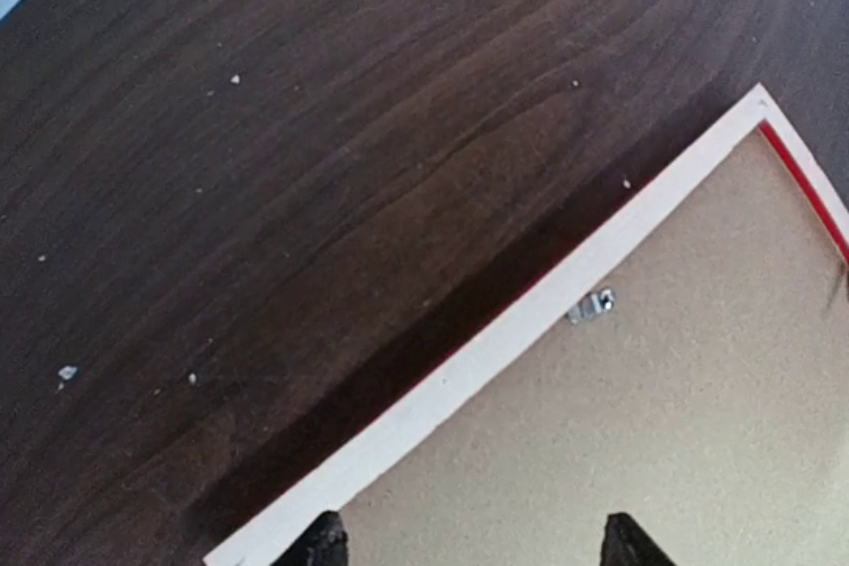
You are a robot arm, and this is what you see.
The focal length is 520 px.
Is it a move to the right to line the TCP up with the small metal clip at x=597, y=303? yes
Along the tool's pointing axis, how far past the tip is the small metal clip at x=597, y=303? It's 11.7cm.
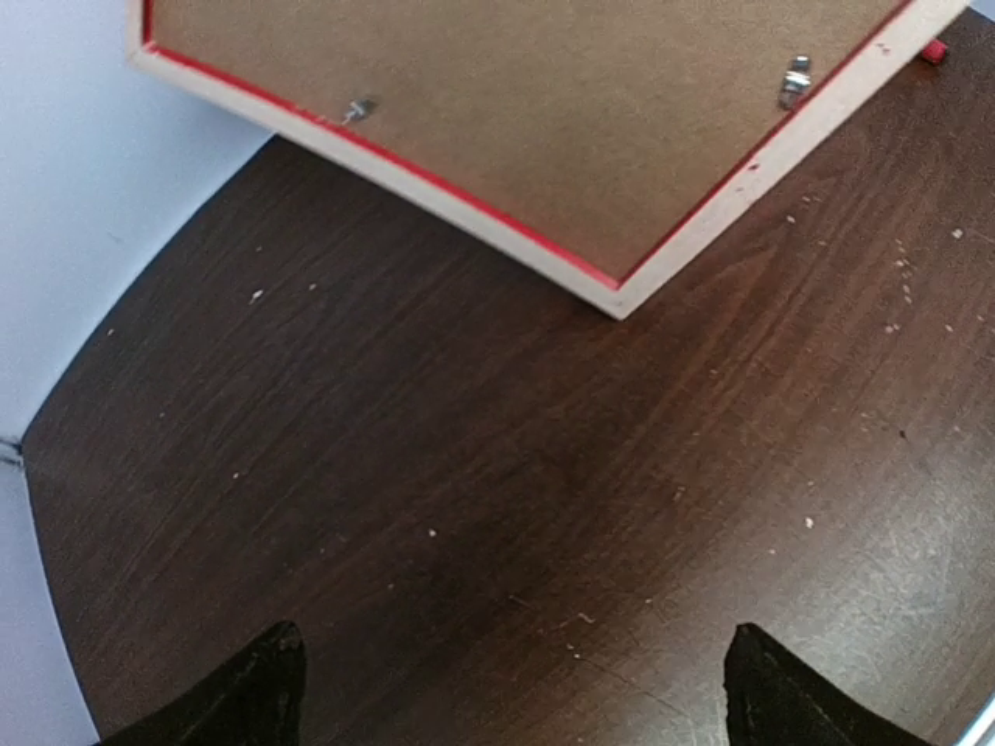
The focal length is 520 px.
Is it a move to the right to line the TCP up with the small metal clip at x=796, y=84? yes
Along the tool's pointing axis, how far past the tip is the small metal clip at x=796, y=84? It's 12.7cm.
